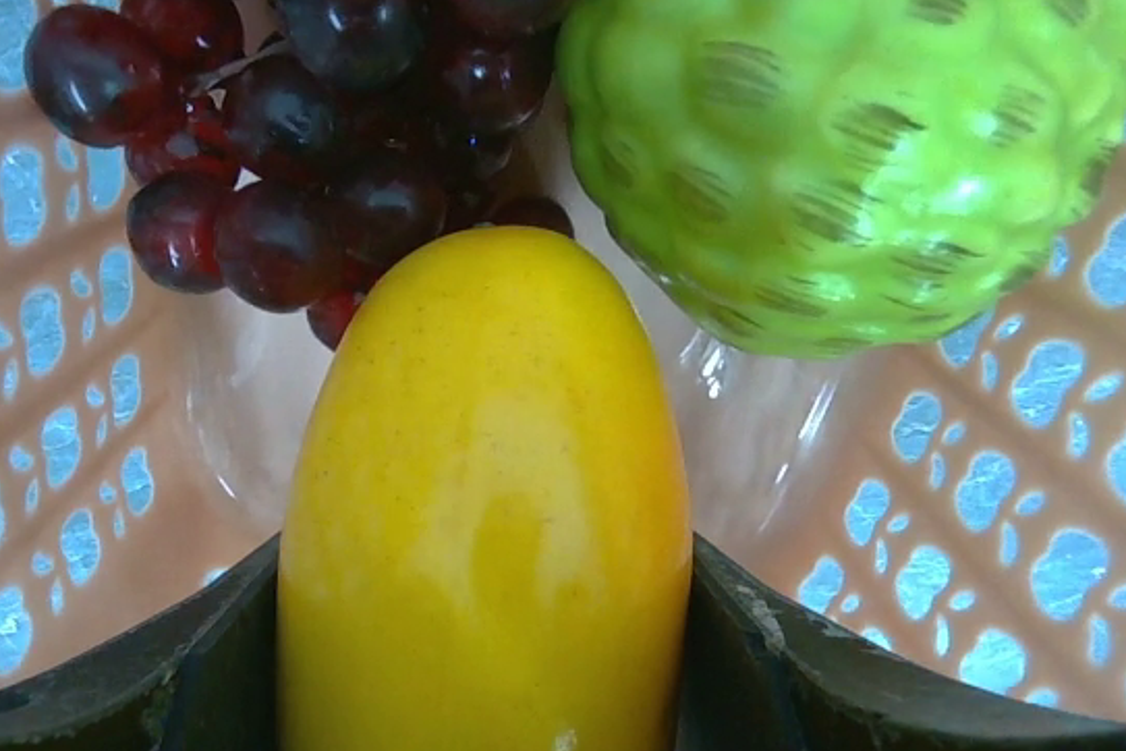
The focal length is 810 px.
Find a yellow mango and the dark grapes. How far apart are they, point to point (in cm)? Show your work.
Yellow mango: at (486, 563), depth ≈ 8.7 cm
Dark grapes: at (297, 127), depth ≈ 10.6 cm
Difference across the image ≈ 6.0 cm
Depth difference = 10.6 - 8.7 = 1.9 cm
Distance = √(difference across the image² + depth difference²) = √(6.0² + 1.9²) = 6.3 cm
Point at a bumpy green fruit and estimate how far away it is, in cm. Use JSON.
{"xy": [861, 127], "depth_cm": 8.6}
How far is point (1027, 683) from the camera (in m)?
0.13
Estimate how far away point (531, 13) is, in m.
0.10
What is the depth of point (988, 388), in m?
0.15
